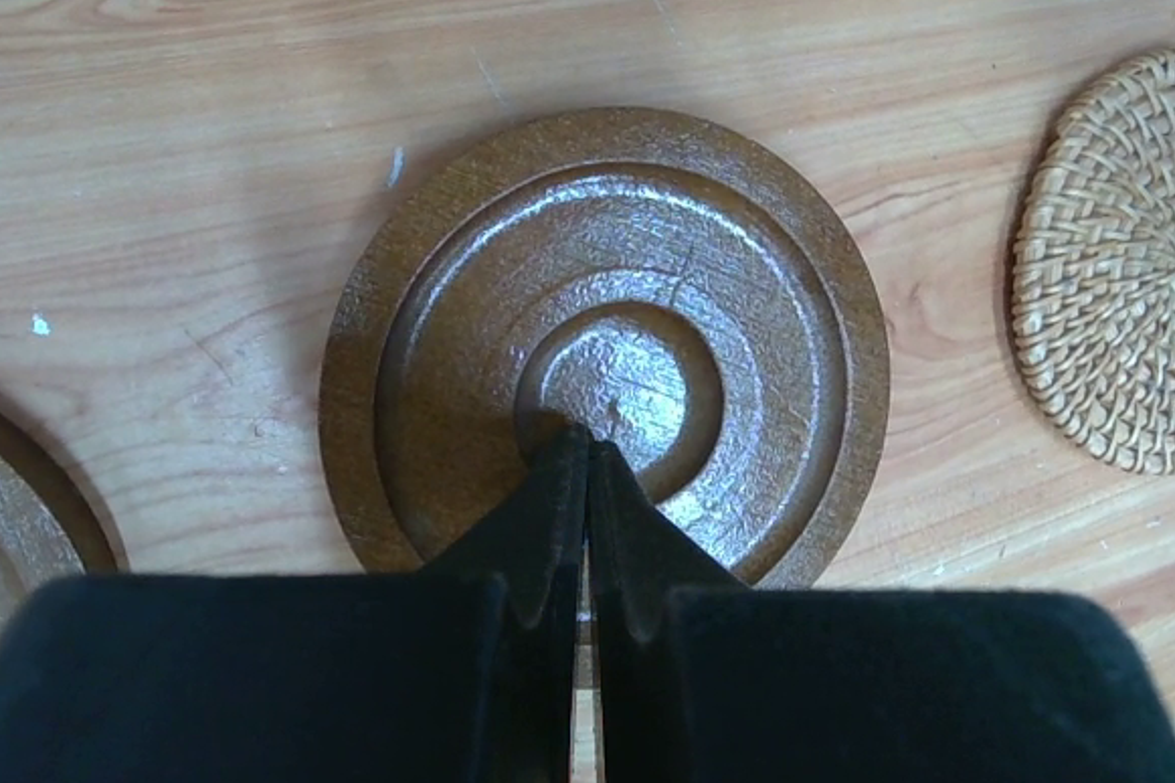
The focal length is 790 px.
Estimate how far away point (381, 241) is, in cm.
13.4
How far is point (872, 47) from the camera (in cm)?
15.9
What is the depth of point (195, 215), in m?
0.133
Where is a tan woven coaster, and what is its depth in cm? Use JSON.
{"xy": [1117, 326], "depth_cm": 17.8}
